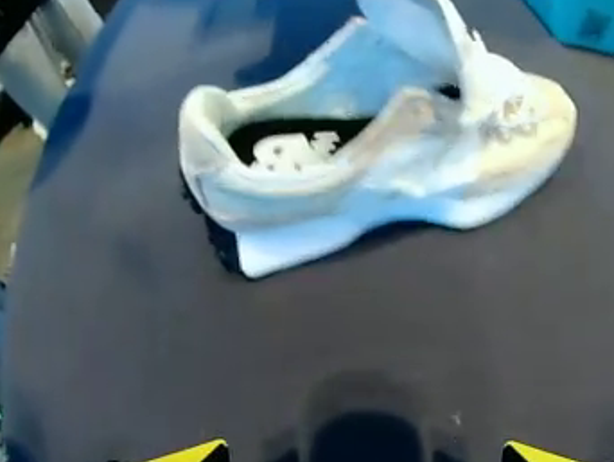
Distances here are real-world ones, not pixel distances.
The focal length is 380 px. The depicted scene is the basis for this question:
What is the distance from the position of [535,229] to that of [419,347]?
13.0cm

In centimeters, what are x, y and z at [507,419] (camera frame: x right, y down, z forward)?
(12.4, 11.5, 19.0)

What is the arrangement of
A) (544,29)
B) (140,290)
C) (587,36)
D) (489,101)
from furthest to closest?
(544,29), (587,36), (140,290), (489,101)

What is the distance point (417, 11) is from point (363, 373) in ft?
0.693

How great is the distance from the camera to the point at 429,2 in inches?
5.84

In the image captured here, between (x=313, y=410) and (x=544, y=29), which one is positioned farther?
(x=544, y=29)

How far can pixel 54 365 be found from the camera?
0.841 ft

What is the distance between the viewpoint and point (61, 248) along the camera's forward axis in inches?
12.10

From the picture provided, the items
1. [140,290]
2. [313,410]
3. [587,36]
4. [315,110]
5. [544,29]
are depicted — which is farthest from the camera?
[544,29]

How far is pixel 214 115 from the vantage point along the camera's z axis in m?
0.196

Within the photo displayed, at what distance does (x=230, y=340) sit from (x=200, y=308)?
34 millimetres

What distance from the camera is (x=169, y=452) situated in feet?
0.701

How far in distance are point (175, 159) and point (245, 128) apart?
0.126 meters

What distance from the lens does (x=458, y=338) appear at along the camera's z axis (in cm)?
22.0

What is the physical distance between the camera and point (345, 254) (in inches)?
10.16

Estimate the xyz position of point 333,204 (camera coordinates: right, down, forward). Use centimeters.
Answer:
(1.4, -1.5, 20.9)

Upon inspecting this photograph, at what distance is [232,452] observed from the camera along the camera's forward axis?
0.209 metres

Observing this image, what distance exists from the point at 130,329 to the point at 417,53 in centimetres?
27.2

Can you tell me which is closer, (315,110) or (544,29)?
(315,110)

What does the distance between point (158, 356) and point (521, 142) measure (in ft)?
0.941

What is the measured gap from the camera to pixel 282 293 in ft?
0.826

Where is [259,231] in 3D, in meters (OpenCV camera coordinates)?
(-0.029, -0.001, 0.229)

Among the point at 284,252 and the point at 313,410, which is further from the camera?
the point at 284,252
